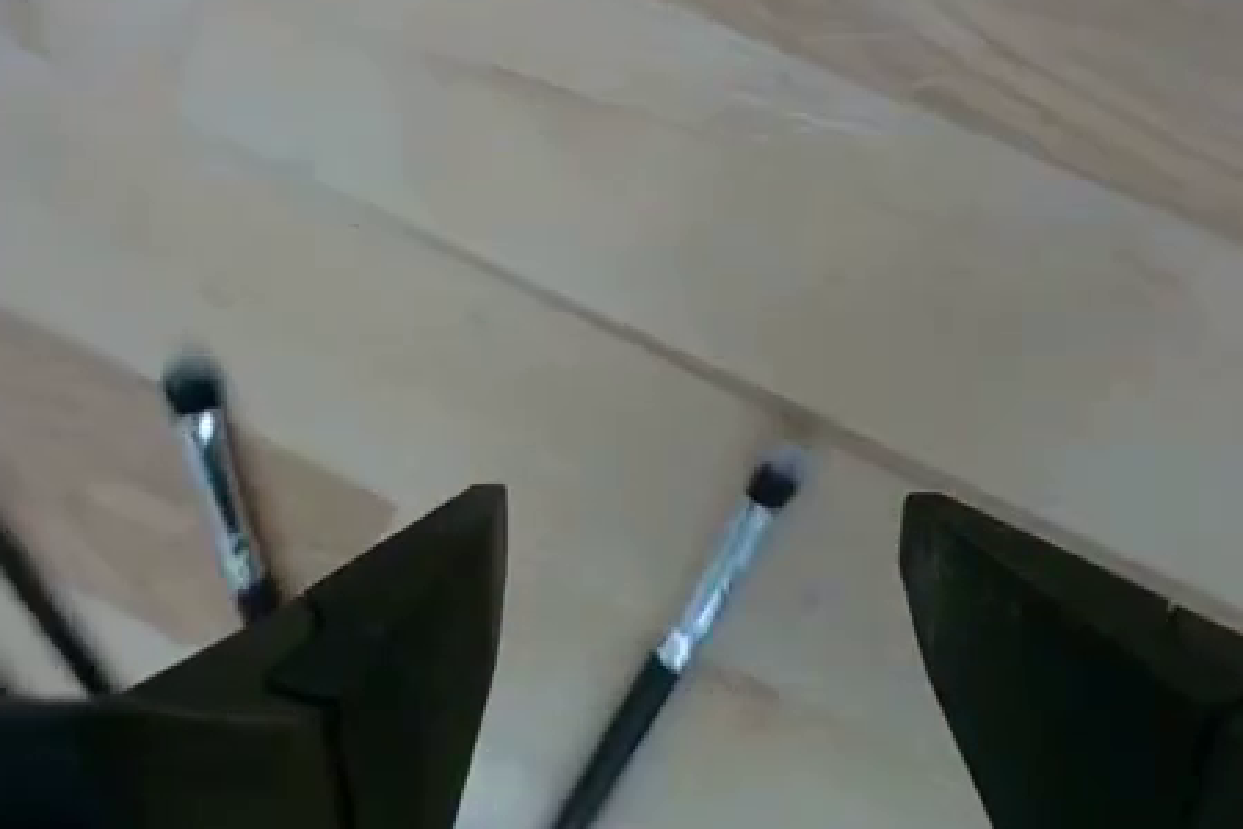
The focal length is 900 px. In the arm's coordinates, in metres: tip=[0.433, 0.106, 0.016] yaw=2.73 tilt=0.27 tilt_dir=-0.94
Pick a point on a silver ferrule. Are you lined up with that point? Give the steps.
Silver ferrule: at (691, 614)
Going straight down, the gripper lands at: (737, 457)
Offset right in the image ~ -0.006 m
Offset up in the image ~ -0.026 m
Image right, in the arm's axes = (cos(yaw), sin(yaw)) = (cos(2.73), sin(2.73)) = (-0.916, 0.400)
Image up, in the arm's axes = (-sin(yaw), cos(yaw)) = (-0.400, -0.916)
Move = offset right * image right + offset up * image up = -0.006 * (-0.916, 0.400) + (-0.026) * (-0.400, -0.916) = (0.016, 0.021) m
Target = tip + move = (0.433, 0.106) + (0.016, 0.021) = (0.449, 0.127) m
Distance to move = sqrt(0.016**2 + 0.021**2) = 0.026 m
Lined up (within 0.02 m)? 0.026 >= 0.02, so no
